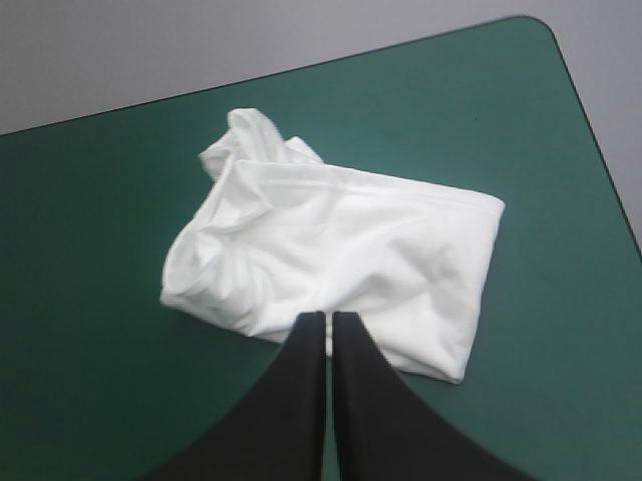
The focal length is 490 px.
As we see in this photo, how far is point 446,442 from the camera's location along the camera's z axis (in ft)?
0.222

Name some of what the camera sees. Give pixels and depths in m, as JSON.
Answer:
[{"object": "shirt", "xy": [331, 251], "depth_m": 0.428}]

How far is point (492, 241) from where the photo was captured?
410 mm

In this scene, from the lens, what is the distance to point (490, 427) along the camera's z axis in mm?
370

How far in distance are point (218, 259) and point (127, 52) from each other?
28.0 centimetres

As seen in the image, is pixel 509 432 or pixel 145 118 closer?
pixel 509 432

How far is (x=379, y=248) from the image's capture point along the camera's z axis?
0.414 m

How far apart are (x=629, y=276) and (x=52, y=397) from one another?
490 mm

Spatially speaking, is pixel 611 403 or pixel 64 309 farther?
pixel 64 309

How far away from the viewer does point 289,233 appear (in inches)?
17.37

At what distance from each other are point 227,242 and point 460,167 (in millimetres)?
223

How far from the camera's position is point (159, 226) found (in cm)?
47.9

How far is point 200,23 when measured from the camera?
0.559m

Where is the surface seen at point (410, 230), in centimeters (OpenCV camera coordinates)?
(7.7, 1.2, 41.8)

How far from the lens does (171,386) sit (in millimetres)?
423

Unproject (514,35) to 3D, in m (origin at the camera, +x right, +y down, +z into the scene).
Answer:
(0.186, -0.174, 0.478)

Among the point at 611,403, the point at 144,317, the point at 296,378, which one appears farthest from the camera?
the point at 144,317

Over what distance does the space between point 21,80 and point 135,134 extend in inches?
6.99
